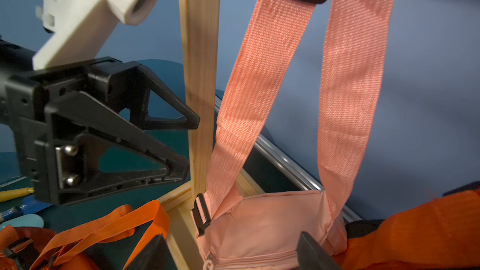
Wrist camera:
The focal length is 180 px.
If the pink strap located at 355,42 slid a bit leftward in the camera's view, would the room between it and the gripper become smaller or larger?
smaller
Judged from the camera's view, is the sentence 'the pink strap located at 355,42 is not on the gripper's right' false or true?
false
